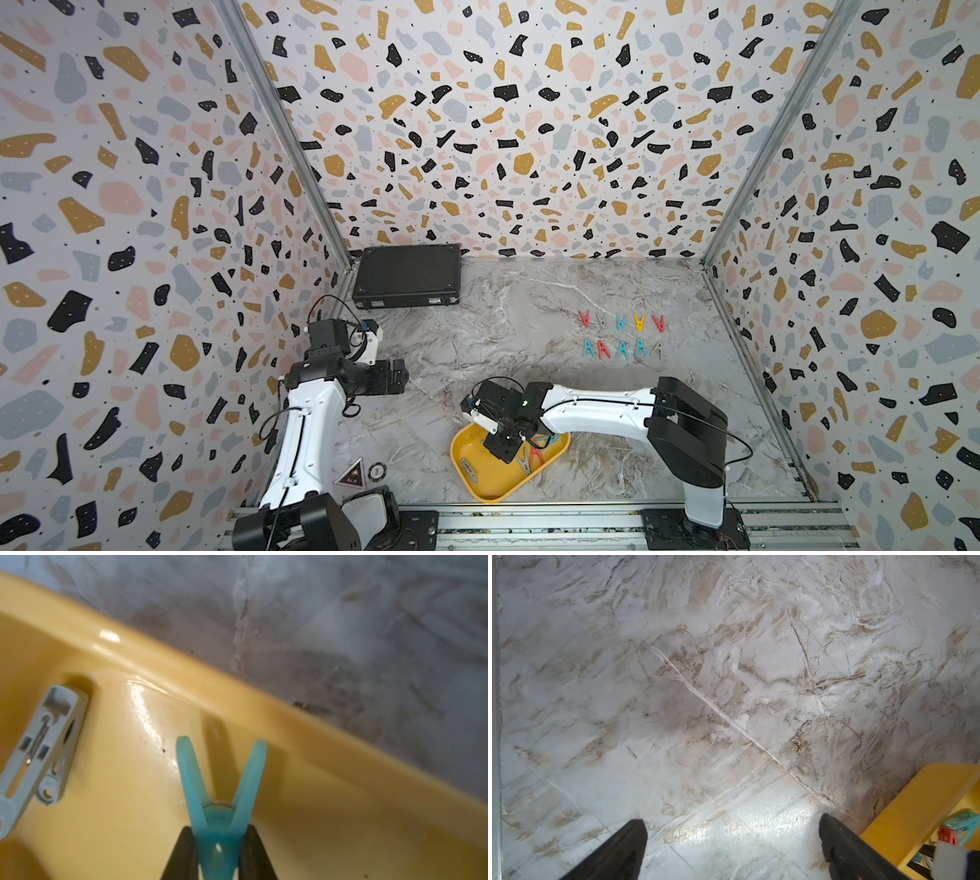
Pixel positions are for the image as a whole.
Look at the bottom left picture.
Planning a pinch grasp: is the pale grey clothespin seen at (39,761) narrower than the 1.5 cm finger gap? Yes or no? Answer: No
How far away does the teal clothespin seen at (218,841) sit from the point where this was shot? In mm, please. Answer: 82 mm
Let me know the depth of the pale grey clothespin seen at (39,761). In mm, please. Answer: 93 mm
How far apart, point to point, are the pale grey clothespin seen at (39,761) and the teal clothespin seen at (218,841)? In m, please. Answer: 0.072 m
